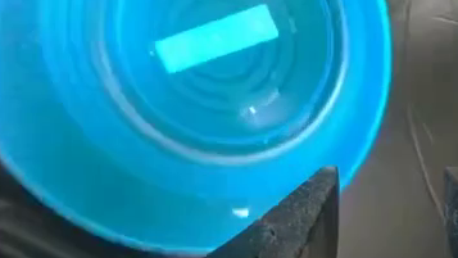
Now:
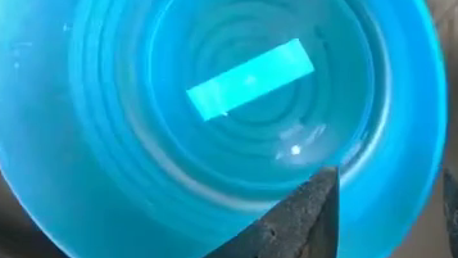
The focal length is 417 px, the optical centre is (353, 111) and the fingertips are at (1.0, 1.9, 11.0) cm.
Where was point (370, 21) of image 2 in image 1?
out of view
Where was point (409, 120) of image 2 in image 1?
[358, 91]
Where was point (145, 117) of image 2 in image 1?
[112, 65]
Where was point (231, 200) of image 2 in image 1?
[192, 153]
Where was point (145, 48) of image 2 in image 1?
out of view
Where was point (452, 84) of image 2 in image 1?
[399, 63]
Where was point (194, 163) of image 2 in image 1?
[157, 115]
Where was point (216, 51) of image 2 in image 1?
[186, 8]
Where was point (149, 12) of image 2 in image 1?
out of view
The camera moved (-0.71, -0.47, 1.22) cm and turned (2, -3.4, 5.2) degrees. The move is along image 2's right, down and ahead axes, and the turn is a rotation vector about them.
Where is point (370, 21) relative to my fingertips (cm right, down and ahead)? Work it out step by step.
Same point in image 1: out of view, so can't triangulate
Depth by eye ≈ 13.3 cm
Right of the camera = (x - centre x) · depth / focal length = (370 - 353) · 13.3 / 417 = 0.5 cm
Down from the camera = (y - centre y) · depth / focal length = (21 - 111) · 13.3 / 417 = -2.9 cm
From the fingertips = (right, down, depth) - fingertips = (0.5, -2.9, 13.3) - (1.0, 1.9, 11.0) = (-0.5, -4.8, 2.3) cm
Between the fingers? no
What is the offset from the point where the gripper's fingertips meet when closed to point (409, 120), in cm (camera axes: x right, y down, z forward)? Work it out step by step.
Same point in image 1: (358, 91)
Lens distortion: small
Corrected for the turn = (358, 91) rotated by (-2, 3.4, -5.2) degrees = (382, 104)
Disparity in x = 382 - 409 = -27 px
Pixels from centre = 382 - 353 = 29 px
Depth = (focal length · move right - pixels from centre · move ahead) / disparity = (417 · (-0.71) - 29 · 1.22) / (-27) = (-296.07 - 35.38) / (-27) = -331.45 / (-27) = 12.3 cm
Right of the camera = (x - centre x) · depth / focal length = (409 - 353) · 12.3 / 417 = 1.7 cm
Down from the camera = (y - centre y) · depth / focal length = (120 - 111) · 12.3 / 417 = 0.3 cm
From the fingertips = (right, down, depth) - fingertips = (1.7, 0.3, 12.3) - (1.0, 1.9, 11.0) = (0.7, -1.6, 1.3) cm
Between the fingers? no
